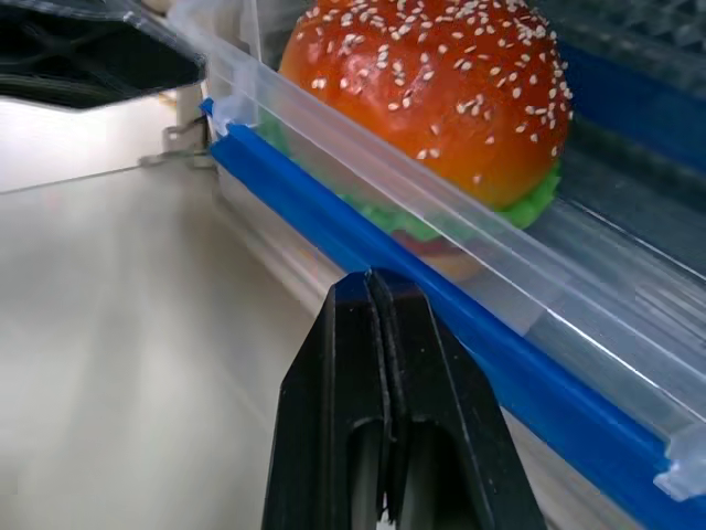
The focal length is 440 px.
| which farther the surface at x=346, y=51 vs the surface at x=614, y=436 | The surface at x=346, y=51. |
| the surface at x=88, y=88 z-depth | 0.101 meters. |
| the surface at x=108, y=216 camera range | 0.216 meters. |
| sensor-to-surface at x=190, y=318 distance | 0.181 meters. |
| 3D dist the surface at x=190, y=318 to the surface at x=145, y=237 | 0.056 meters. |
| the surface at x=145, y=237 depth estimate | 0.210 meters. |
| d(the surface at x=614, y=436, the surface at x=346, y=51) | 0.120 meters. |
